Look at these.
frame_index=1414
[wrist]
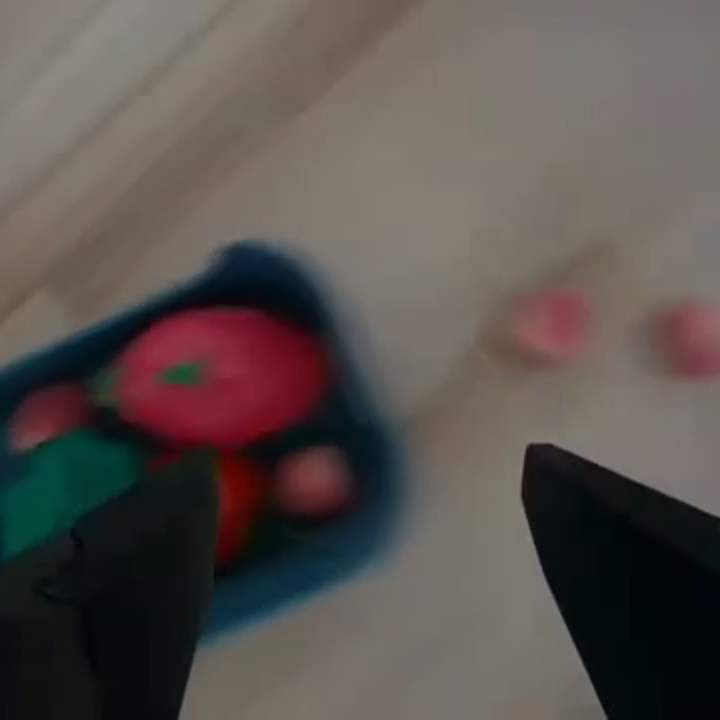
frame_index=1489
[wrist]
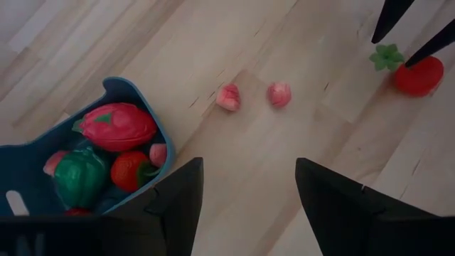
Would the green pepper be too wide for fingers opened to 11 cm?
No
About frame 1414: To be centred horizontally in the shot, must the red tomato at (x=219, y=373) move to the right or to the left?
Right
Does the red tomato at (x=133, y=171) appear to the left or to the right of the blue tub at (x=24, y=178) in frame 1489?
Right
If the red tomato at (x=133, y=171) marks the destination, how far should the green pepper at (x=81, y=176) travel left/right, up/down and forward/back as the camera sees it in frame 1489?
4.6 cm to the right, then 0.4 cm up, then 0.6 cm forward
